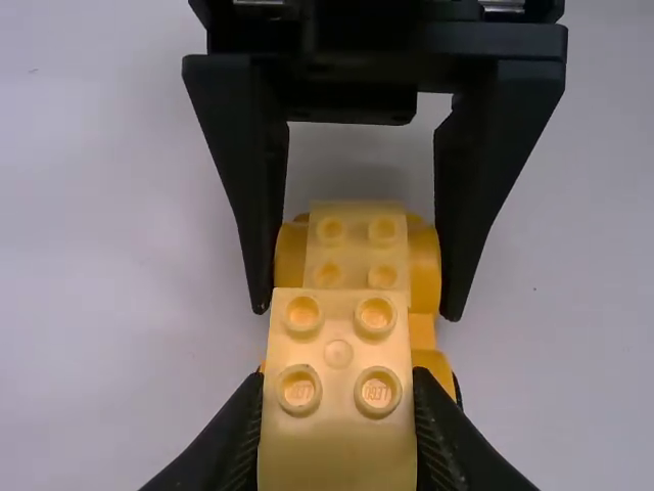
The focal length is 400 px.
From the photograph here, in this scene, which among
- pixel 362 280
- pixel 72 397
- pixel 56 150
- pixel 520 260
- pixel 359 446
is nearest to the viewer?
pixel 359 446

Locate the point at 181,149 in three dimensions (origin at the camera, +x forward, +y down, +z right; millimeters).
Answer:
(203, -51, -79)

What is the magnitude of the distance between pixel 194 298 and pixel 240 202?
2.41 inches

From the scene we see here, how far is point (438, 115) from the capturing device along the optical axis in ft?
0.715

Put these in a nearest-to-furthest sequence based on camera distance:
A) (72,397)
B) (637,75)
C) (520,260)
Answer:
(72,397)
(520,260)
(637,75)

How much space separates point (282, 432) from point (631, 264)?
0.168 meters

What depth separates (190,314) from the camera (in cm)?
15.7

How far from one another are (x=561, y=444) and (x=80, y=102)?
279 millimetres

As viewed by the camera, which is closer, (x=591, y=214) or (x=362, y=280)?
(x=362, y=280)

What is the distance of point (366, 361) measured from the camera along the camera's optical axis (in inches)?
3.37

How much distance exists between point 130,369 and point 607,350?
179mm

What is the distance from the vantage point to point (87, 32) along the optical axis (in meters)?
0.257

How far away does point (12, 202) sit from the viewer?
0.605 feet

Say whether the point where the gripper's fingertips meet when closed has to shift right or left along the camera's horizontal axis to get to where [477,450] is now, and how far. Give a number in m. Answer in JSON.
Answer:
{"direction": "right", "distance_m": 0.021}

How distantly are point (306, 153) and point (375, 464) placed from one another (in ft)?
0.508

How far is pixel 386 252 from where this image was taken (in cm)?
11.8

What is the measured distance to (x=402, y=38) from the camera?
10.1 cm

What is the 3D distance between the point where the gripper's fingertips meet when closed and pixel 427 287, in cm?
4.5

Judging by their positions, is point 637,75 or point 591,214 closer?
point 591,214

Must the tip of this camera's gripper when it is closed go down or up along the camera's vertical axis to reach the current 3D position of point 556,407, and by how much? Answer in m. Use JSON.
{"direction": "down", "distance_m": 0.021}

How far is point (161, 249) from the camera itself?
6.77 inches

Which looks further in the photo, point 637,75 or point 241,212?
point 637,75

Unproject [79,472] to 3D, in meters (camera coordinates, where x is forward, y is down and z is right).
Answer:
(0.128, 0.072, -0.083)

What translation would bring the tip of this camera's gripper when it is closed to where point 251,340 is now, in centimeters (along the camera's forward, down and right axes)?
(5.7, 0.0, -3.2)

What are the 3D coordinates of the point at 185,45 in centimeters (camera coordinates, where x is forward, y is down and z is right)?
(25.0, -12.9, -9.5)

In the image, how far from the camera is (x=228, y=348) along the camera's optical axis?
0.150 meters

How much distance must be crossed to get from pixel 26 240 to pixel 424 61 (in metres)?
0.179
